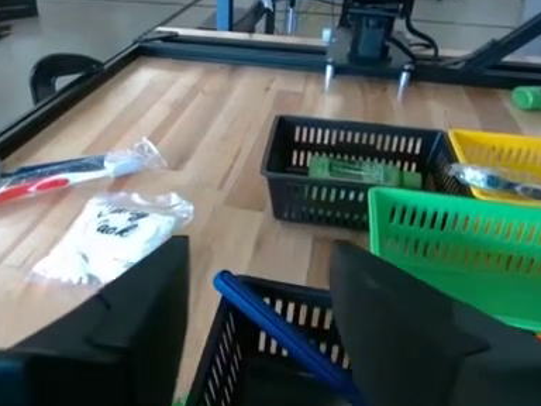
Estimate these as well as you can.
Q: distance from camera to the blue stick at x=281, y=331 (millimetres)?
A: 236 mm
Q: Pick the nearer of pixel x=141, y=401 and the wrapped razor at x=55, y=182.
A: Pixel x=141, y=401
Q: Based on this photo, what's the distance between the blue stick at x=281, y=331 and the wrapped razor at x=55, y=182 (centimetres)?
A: 27 cm
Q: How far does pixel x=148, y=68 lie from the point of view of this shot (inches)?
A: 27 in
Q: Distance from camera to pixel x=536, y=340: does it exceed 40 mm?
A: Yes
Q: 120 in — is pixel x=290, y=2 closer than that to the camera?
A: Yes
